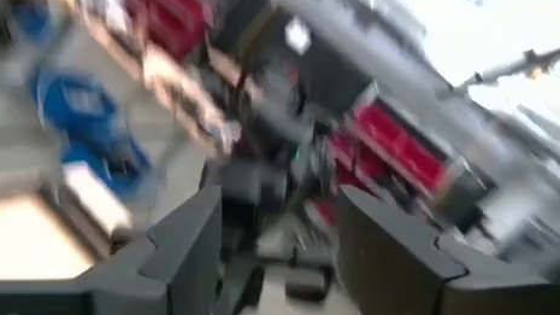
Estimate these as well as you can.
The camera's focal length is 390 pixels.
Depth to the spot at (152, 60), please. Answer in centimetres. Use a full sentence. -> Relative to the camera, the spot at (152, 60) sits at a depth of 228.6 centimetres.
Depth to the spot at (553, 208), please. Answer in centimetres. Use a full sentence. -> Relative to the camera, the spot at (553, 208) sits at a depth of 452.8 centimetres.
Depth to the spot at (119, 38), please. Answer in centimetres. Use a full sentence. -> Relative to the camera, the spot at (119, 38) sits at a depth of 216.2 centimetres.
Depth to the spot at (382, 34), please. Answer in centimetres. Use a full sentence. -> Relative to the camera, the spot at (382, 34) sits at a depth of 449.3 centimetres.
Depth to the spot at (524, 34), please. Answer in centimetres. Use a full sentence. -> Relative to the camera, the spot at (524, 34) sits at a depth of 341.6 centimetres.
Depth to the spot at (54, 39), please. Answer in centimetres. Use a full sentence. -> Relative to the camera, the spot at (54, 39) sits at a depth of 260.4 centimetres.
